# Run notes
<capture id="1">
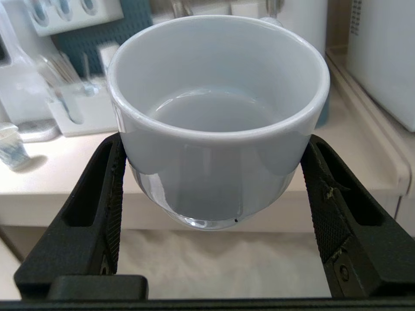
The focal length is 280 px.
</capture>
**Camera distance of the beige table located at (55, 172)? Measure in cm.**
58.7cm

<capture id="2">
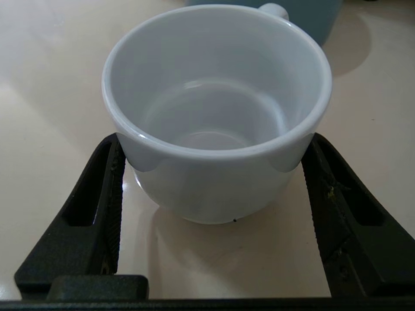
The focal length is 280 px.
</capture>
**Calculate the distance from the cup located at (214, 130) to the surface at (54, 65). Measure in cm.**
13.9cm

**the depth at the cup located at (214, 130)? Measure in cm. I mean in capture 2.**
14.0cm

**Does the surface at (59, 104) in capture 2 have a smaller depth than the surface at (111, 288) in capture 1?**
no

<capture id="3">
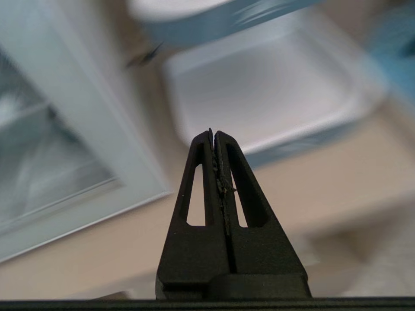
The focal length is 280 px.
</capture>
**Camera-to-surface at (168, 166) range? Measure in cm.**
56.6cm

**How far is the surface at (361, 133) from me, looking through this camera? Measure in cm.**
51.6cm

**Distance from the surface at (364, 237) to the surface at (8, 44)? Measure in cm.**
81.2cm

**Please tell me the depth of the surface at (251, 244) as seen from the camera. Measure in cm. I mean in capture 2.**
12.6cm

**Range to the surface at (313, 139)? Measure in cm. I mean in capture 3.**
50.0cm

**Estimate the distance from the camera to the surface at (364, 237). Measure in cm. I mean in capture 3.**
72.6cm

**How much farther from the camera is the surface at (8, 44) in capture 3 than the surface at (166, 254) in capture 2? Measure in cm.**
13.2cm

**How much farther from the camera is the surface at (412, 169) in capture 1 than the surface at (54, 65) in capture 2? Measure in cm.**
19.3cm

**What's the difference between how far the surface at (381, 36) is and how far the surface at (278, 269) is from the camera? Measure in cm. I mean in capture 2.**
7.5cm

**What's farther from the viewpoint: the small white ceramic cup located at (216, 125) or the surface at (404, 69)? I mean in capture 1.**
the surface at (404, 69)

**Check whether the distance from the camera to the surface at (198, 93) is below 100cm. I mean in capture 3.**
yes

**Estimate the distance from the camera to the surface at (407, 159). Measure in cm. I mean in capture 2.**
14.4cm

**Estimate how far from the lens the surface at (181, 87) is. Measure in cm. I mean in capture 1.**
13.7cm

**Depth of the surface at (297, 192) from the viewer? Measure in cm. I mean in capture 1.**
42.8cm

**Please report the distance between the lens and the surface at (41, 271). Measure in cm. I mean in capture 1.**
6.2cm

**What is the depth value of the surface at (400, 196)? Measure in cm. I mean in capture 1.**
41.1cm

